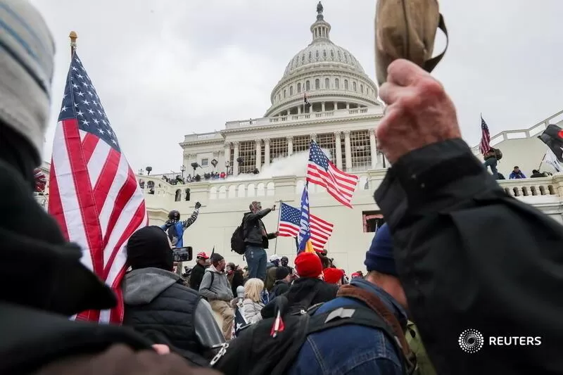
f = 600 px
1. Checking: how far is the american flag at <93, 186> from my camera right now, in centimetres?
287.2 cm
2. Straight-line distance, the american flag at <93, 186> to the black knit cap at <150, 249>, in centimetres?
49.2 cm
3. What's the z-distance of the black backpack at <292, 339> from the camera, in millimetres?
1964 mm
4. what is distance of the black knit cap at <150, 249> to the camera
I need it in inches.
103.5 in
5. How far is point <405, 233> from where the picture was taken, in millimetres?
1391 mm
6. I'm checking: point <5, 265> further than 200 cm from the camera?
no
